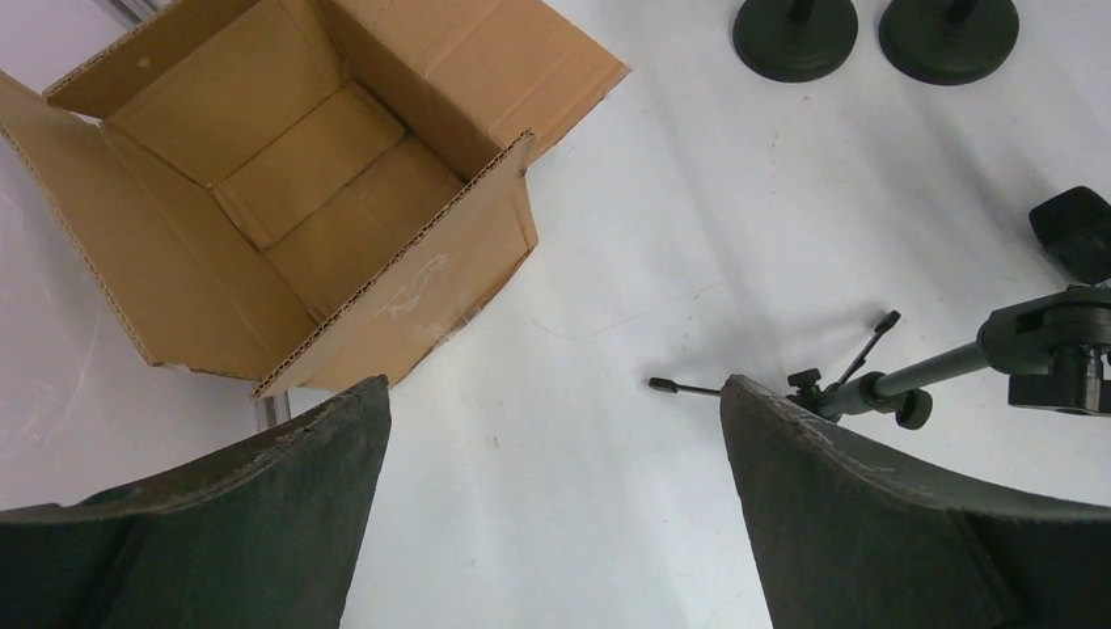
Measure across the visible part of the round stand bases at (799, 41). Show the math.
Real size ≈ 10.8 cm
Endpoints: (733, 41), (854, 41)
Size in pixels = 854 - 733 = 121 px
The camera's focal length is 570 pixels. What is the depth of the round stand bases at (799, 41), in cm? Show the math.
Depth = focal length * real size / size in pixels = 570 * 10.8 / 121 = 50.9 cm
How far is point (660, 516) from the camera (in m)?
0.428
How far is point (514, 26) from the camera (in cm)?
41.1
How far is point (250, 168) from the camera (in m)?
0.555
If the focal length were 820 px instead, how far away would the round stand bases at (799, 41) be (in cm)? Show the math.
Depth = focal length * real size / size in pixels = 820 * 10.8 / 121 = 73.2 cm
